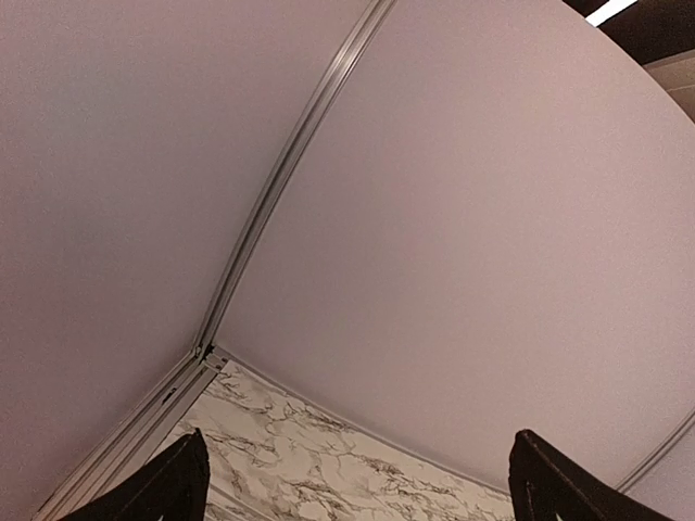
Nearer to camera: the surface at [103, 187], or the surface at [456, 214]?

I'd say the surface at [103, 187].

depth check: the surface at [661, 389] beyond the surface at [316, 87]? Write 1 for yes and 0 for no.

1

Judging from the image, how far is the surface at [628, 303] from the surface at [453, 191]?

Around 444 millimeters, point to point.

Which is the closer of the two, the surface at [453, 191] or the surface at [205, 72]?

The surface at [205, 72] is closer.

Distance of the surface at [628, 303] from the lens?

It's 608 millimeters away.

